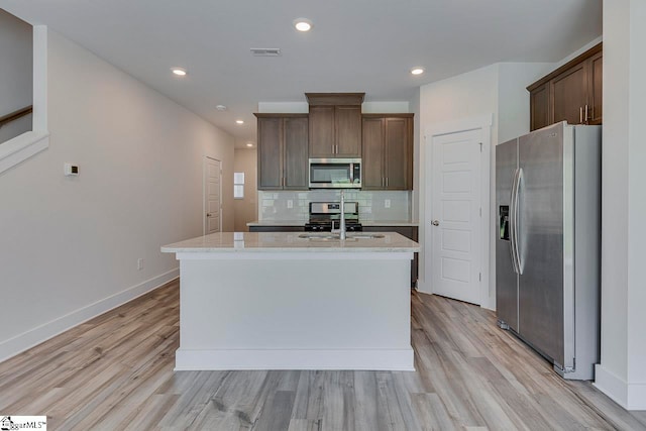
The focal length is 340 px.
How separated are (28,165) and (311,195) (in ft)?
10.8

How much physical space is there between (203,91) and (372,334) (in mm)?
3803

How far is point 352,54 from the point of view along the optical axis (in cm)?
334

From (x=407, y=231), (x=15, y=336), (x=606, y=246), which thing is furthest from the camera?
(x=407, y=231)

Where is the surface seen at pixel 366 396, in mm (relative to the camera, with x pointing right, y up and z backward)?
(258, -1063, -1992)

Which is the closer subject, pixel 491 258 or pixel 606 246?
pixel 606 246

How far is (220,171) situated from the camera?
22.4 feet

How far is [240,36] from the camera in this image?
2990 millimetres

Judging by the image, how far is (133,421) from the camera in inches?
69.1

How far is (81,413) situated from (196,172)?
14.4 ft

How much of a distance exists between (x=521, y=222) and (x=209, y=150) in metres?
5.34

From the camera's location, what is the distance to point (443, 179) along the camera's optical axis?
13.4 ft

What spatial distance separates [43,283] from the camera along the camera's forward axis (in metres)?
2.81

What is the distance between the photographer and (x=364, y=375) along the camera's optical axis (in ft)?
7.30

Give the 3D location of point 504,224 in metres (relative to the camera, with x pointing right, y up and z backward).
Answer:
(1.55, -0.08, -2.89)

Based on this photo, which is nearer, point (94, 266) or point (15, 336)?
point (15, 336)

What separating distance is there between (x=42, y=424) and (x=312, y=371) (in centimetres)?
146

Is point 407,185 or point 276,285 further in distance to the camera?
point 407,185

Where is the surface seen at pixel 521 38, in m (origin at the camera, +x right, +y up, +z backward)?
(1.79, 1.59, -3.05)

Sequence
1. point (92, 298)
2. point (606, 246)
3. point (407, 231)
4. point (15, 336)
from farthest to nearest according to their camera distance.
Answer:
point (407, 231) → point (92, 298) → point (15, 336) → point (606, 246)

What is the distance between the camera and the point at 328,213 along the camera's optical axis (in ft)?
16.5

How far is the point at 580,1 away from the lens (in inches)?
97.7

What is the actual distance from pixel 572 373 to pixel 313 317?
5.60 feet
